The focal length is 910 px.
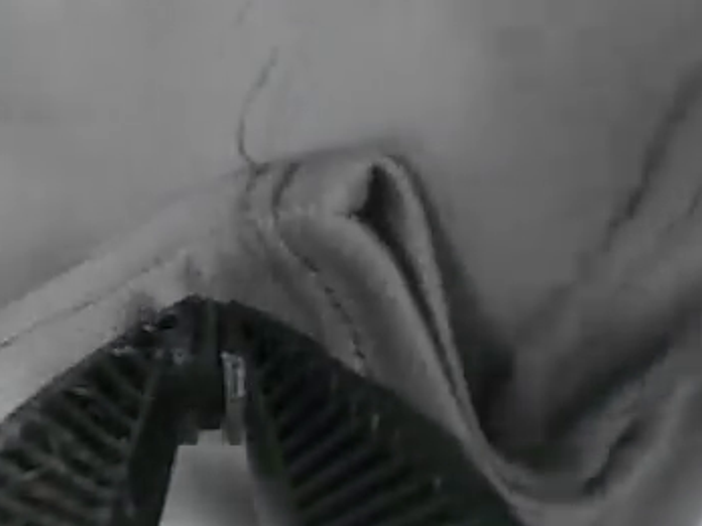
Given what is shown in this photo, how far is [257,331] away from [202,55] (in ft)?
0.130

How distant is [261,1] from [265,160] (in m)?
0.024

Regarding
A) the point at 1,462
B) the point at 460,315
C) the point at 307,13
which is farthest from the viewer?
the point at 460,315

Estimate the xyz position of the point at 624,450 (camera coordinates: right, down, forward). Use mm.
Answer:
(44, 30, 154)

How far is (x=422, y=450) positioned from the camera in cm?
10.3

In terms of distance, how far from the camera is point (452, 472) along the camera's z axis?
10.0 cm

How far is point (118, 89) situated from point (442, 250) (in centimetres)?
5.4

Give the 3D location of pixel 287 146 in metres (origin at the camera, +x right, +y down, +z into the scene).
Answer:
(-0.009, -0.017, 0.133)

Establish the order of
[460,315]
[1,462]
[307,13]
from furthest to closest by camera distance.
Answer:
1. [460,315]
2. [307,13]
3. [1,462]

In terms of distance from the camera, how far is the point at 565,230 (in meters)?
0.136

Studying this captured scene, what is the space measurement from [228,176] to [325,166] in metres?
0.015

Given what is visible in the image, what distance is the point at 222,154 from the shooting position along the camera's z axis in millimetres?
136

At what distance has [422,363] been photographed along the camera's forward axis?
0.148m

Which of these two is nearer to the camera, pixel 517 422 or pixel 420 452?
pixel 420 452

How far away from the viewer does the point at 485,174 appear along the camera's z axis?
0.434ft

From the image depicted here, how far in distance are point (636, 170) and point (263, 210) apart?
53 mm

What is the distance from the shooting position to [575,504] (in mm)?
158

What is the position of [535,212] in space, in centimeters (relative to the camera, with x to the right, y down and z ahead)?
(2.7, -0.7, 13.5)

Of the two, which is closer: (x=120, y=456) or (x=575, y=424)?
(x=120, y=456)

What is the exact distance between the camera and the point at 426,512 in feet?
0.309

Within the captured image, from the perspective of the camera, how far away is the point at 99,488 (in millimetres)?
95

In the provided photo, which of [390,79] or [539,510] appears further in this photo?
[539,510]
